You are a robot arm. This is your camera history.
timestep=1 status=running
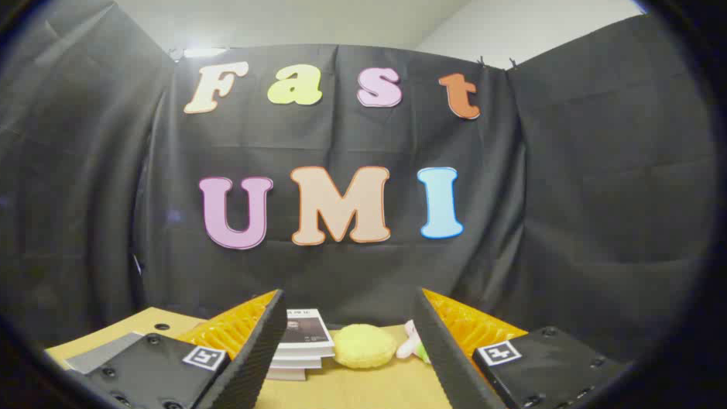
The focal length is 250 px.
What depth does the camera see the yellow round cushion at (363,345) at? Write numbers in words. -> Fifty-two centimetres.
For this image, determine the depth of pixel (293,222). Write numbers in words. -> Ninety-two centimetres.
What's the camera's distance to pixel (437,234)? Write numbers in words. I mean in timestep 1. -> Ninety-five centimetres.
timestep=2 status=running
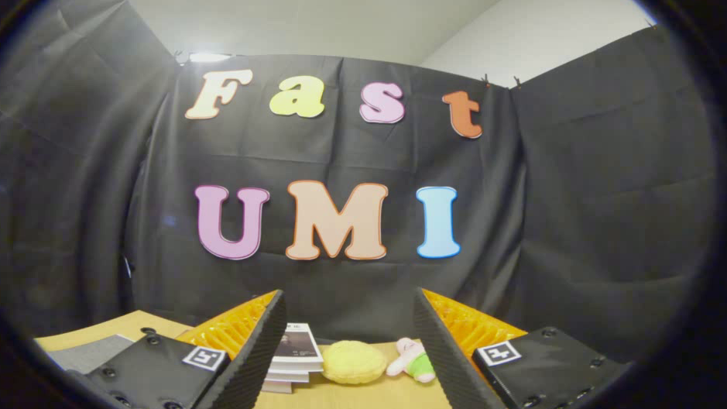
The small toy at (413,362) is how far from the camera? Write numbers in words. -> Fifty centimetres.
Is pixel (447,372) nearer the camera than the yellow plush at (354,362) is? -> Yes.
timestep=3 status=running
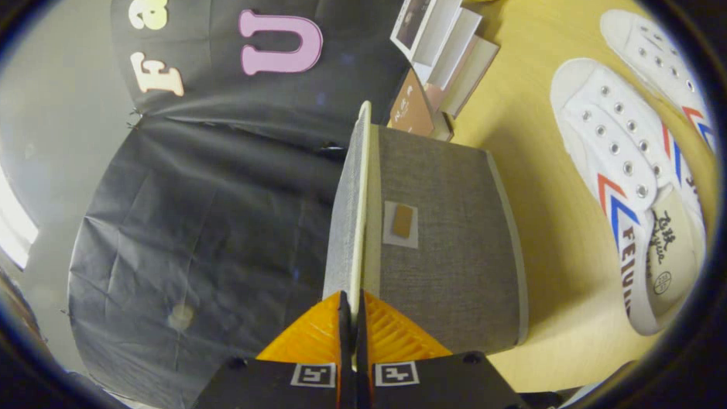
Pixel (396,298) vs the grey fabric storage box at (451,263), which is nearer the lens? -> Pixel (396,298).
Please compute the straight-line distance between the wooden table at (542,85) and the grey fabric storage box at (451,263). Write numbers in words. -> Twenty-five centimetres.
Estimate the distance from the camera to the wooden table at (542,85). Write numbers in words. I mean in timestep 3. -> Twenty-one centimetres.
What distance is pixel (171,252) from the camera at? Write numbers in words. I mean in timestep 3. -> Seventy centimetres.
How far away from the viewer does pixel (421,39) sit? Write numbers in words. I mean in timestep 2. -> One hundred ninety-eight centimetres.
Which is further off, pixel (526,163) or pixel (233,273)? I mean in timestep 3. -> Pixel (233,273).
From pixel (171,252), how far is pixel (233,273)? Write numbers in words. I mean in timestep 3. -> Twenty-six centimetres.
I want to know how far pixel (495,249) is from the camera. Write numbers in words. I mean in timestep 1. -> Ninety-five centimetres.
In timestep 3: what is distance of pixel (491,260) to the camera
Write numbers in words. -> Twenty-one centimetres.
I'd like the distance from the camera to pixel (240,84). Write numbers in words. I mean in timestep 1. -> Ninety-five centimetres.
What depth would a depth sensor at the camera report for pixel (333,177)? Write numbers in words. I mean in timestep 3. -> One hundred one centimetres.
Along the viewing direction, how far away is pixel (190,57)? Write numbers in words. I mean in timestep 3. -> Sixty-seven centimetres.
